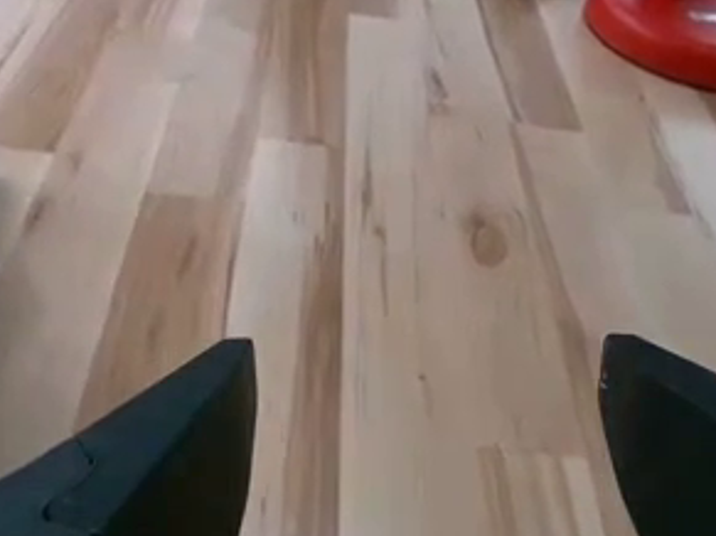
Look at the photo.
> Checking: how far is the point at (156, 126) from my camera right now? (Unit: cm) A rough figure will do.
~38 cm.
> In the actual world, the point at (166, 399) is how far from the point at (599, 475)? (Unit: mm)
~230 mm.
